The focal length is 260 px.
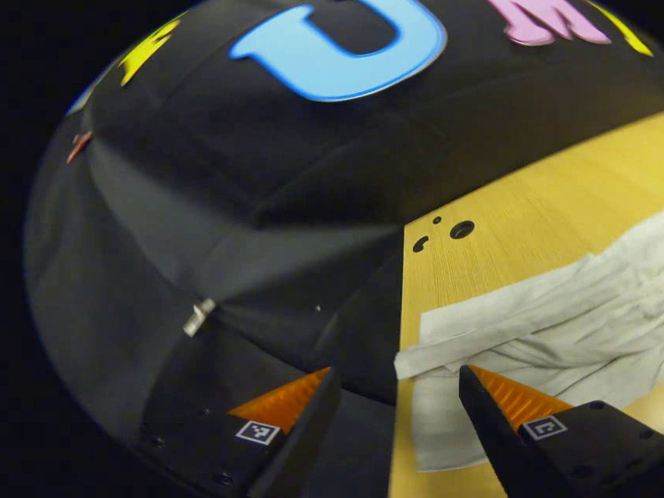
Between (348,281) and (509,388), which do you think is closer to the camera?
(509,388)

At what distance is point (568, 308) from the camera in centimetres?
17.9

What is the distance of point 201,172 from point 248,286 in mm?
323

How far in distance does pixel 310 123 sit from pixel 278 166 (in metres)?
0.115

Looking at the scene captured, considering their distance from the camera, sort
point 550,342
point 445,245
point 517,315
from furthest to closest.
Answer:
point 445,245 → point 517,315 → point 550,342

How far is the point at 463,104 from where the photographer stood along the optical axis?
356 mm

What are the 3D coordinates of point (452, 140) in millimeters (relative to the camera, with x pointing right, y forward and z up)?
(238, 439, 268)

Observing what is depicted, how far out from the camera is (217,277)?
579 millimetres

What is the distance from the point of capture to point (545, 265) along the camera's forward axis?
265 millimetres

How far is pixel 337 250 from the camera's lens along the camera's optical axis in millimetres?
640

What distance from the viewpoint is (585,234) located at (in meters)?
0.239

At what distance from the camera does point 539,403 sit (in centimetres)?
5.8

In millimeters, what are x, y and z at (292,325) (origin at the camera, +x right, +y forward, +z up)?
(-115, 637, -227)

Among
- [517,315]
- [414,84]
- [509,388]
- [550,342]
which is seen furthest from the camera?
[414,84]

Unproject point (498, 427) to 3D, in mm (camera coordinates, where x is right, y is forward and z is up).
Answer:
(56, 55, -78)

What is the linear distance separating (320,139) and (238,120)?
17.4cm

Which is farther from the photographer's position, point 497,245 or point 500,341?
point 497,245

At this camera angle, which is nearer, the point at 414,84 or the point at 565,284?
the point at 565,284

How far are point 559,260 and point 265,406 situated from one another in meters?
0.398

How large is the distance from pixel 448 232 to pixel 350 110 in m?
0.366

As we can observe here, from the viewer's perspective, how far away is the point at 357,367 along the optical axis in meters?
0.603

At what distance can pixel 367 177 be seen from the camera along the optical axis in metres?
0.528

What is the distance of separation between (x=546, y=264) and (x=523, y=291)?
0.071 meters
